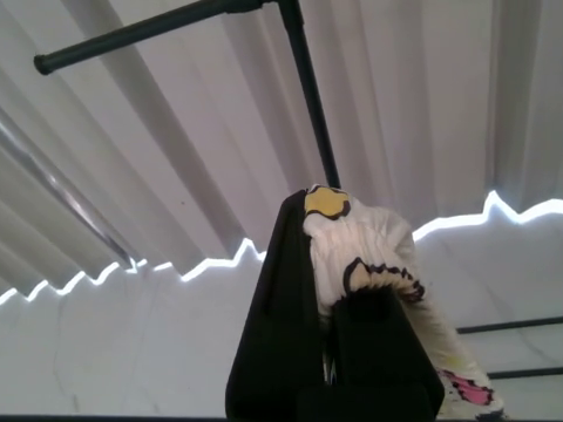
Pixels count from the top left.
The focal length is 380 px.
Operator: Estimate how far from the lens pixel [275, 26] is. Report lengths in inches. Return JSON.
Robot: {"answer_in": 36.3}
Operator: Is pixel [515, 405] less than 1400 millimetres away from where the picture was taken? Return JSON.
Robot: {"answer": true}
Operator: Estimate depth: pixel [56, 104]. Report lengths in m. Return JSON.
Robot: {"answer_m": 1.038}
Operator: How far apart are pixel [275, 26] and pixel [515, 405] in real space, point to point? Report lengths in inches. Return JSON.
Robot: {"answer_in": 46.8}
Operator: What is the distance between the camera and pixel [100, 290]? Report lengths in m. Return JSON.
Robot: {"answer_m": 1.726}
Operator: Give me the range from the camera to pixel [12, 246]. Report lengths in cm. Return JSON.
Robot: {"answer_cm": 161.0}
